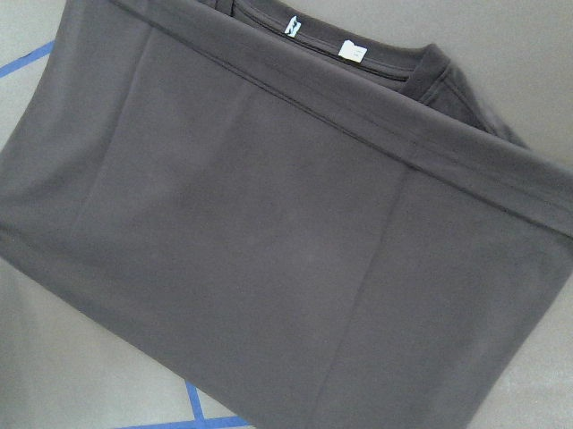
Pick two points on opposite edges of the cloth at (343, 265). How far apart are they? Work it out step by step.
Real size ≈ 49.8 cm
Endpoints: (21, 118), (518, 345)
Size in pixels = √((518 − 21)² + (345 − 118)²) = 546 px
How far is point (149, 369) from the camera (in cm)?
40.0
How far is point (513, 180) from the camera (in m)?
0.295
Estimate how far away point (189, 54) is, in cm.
36.7
